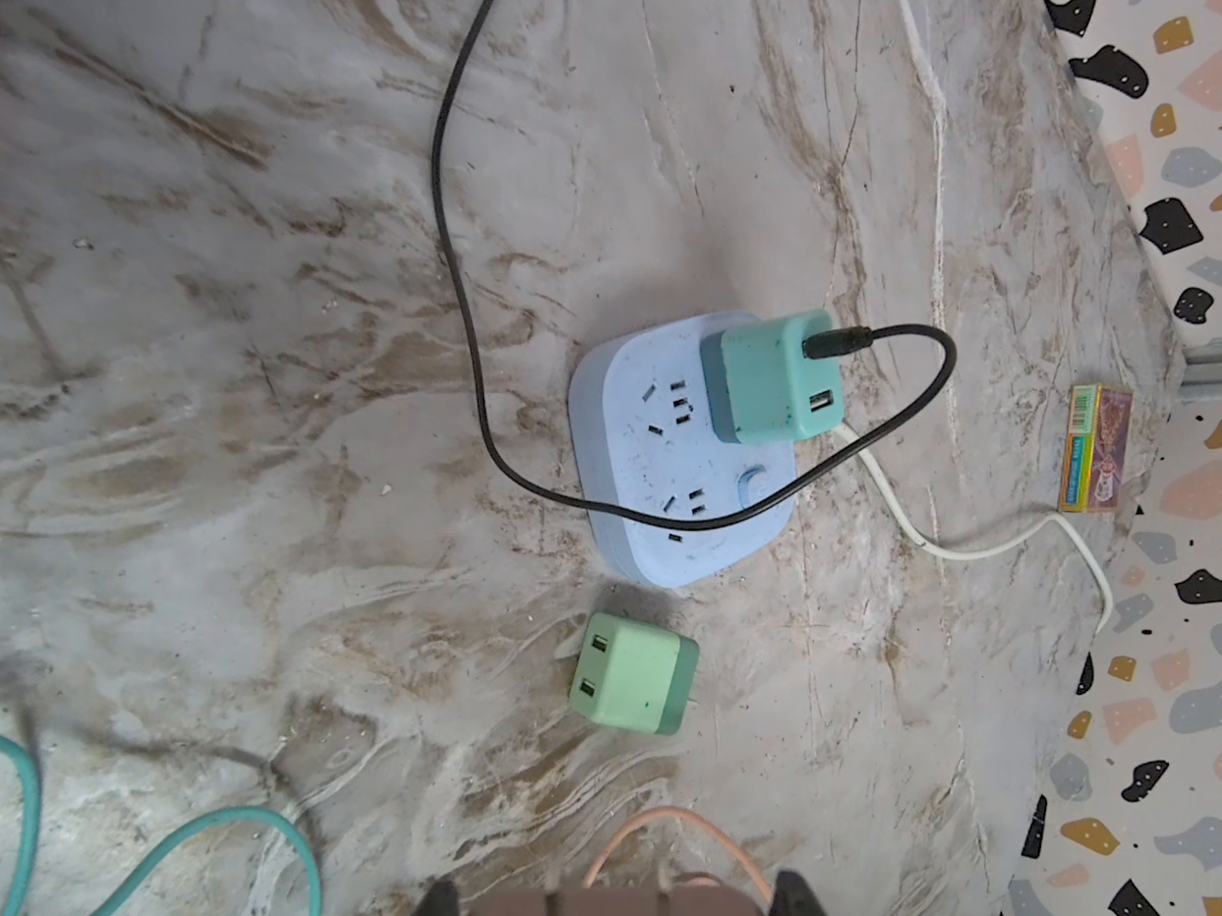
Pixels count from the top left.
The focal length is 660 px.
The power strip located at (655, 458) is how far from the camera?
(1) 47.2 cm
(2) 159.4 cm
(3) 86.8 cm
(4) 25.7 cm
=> 4
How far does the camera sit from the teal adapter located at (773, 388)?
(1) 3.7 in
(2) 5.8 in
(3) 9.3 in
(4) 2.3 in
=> 3
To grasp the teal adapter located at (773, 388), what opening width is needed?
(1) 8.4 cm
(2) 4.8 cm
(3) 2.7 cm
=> 2
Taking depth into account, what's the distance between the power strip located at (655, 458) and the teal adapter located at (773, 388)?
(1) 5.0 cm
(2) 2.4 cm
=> 1
